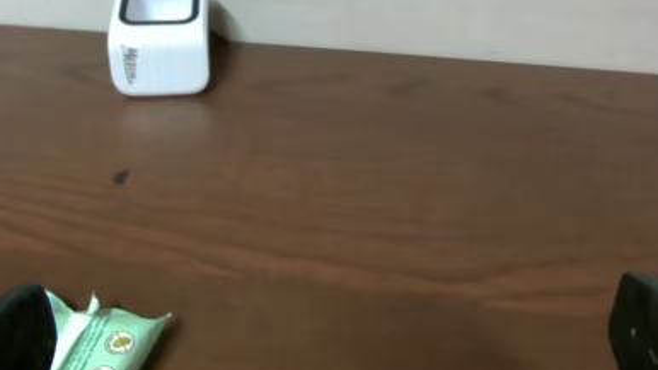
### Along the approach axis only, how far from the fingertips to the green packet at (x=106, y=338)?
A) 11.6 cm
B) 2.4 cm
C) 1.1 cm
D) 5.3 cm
A

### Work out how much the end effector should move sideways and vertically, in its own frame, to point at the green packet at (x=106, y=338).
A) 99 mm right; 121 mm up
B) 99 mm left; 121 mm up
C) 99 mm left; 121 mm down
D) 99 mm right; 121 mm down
C

